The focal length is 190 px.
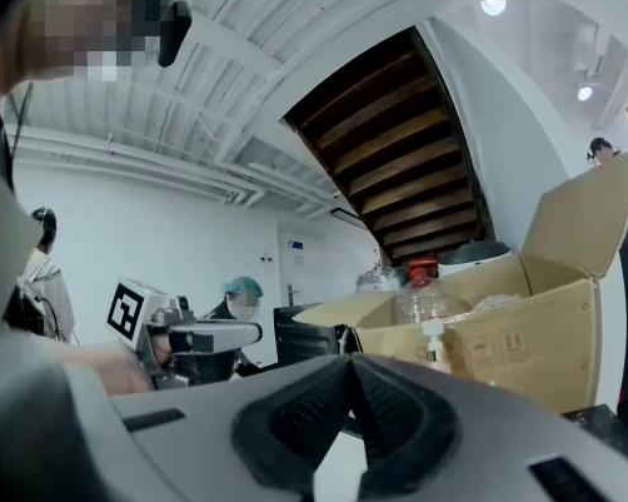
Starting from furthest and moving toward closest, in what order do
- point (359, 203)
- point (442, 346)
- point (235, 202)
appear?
point (235, 202)
point (359, 203)
point (442, 346)

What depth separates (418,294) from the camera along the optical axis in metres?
0.619

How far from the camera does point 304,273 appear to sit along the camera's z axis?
119.00 inches

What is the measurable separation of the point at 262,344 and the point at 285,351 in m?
1.491

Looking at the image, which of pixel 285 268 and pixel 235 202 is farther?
pixel 285 268

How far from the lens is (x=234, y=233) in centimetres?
242.3

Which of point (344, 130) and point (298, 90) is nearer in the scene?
point (298, 90)

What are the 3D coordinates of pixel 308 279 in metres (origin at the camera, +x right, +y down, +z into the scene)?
(-0.095, 0.463, 3.044)

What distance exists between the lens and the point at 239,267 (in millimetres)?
2354

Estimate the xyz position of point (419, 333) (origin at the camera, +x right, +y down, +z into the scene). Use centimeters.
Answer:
(21.0, 16.9, 32.3)

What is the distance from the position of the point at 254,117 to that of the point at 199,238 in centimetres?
143.9

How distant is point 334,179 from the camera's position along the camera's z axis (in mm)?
1852

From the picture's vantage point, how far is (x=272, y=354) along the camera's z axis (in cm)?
231.6

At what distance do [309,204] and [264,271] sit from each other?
1214 millimetres

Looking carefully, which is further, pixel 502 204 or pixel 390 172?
pixel 390 172

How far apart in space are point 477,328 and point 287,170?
2.611 meters

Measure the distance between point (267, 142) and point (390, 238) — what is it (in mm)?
1780

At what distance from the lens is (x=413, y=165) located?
4.818ft

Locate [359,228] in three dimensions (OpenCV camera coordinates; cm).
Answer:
(104.4, -53.0, 425.3)

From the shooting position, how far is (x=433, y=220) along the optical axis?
6.211 feet

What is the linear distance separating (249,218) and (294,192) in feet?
2.366

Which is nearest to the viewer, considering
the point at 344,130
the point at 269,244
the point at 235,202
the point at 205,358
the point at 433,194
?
the point at 205,358

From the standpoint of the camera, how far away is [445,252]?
2.015m
